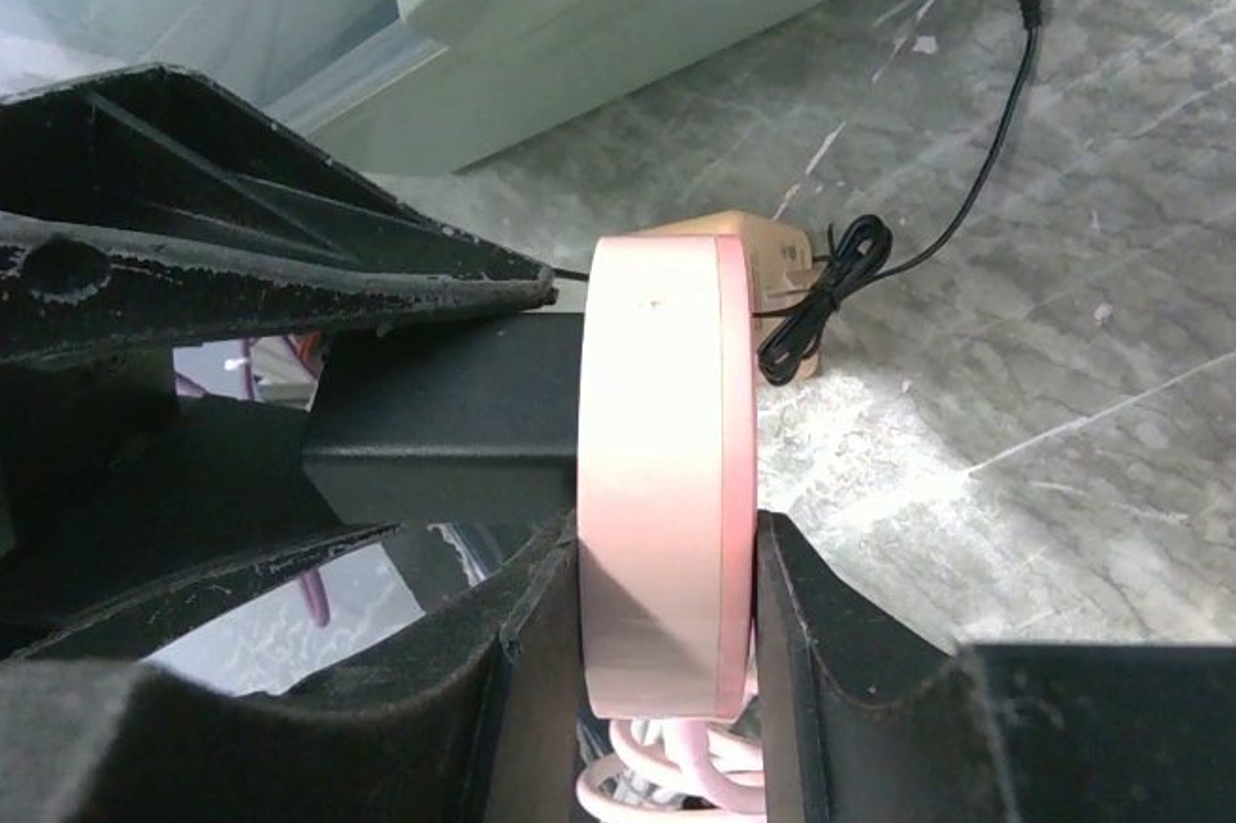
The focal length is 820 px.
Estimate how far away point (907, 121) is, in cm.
28.8
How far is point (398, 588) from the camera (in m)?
0.47
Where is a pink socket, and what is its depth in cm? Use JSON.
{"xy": [669, 353], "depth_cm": 13.3}
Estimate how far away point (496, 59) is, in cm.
27.6
